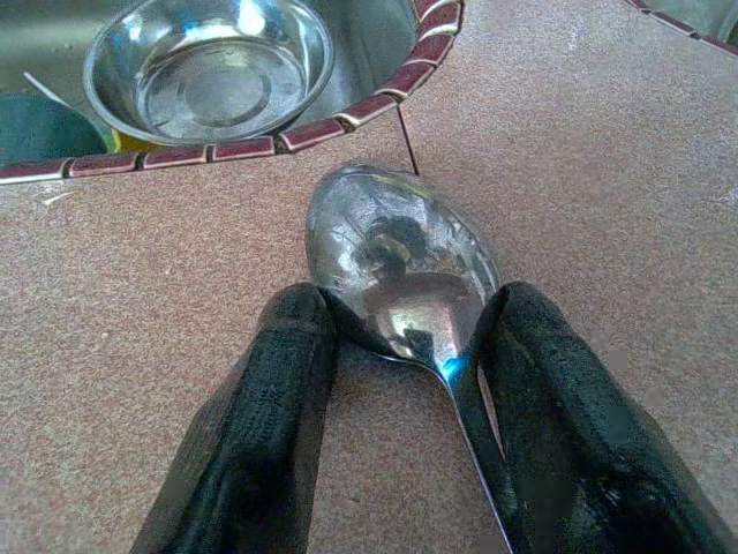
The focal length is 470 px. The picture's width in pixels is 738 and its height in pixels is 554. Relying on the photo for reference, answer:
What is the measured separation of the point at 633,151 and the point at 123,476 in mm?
151

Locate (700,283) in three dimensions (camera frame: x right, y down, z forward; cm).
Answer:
(7.9, 0.3, 11.2)

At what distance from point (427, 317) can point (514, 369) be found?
21 mm

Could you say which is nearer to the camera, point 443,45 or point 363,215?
point 363,215

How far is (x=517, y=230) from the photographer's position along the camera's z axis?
0.119 m

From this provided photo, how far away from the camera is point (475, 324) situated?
3.66 inches

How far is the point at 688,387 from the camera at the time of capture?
3.88 inches

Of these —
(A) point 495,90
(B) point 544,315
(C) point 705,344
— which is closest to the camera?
(B) point 544,315

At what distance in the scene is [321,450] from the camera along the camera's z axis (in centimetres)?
9.0

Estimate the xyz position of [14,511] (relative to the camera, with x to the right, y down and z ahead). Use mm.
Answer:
(-66, 44, 84)

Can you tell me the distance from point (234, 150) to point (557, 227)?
0.300ft

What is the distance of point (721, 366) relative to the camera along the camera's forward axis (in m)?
0.101

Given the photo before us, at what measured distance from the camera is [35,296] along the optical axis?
0.354 ft

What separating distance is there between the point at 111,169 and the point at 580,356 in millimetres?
127

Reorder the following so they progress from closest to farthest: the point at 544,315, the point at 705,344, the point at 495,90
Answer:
the point at 544,315 < the point at 705,344 < the point at 495,90

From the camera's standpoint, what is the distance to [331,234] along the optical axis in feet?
0.354

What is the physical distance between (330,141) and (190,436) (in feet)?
0.316

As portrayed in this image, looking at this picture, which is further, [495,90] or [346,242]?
[495,90]

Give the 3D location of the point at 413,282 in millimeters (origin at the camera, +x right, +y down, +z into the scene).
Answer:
(8, 2, 98)

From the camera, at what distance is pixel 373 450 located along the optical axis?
9.0cm

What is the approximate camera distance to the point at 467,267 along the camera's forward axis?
99 mm

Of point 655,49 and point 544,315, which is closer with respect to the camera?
point 544,315

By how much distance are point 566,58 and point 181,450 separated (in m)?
0.163
